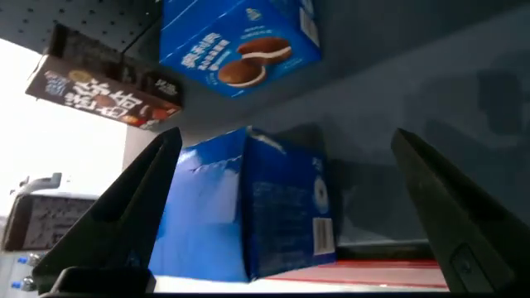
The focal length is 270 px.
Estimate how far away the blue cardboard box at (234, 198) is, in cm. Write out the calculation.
Real size ≈ 7.6 cm
Edges: (228, 134), (244, 282)
Size in pixels = sqrt((244 - 228)^2 + (282 - 134)^2) = 149 px
Depth = focal length * real size / size in pixels = 270 * 7.6 / 149 = 13.8 cm
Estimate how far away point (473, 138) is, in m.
0.16
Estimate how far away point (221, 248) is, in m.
0.13
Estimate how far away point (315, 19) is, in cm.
24.3
